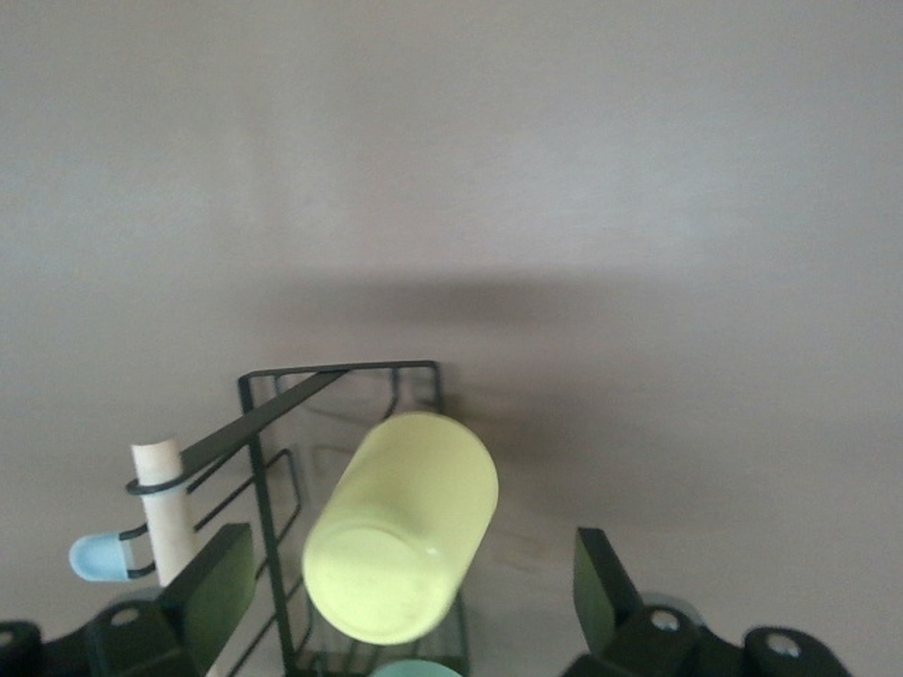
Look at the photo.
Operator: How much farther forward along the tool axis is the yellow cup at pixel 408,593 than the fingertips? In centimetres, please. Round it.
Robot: 3 centimetres
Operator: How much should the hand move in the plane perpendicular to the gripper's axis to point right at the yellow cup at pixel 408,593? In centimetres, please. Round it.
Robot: left by 1 centimetre; down by 4 centimetres
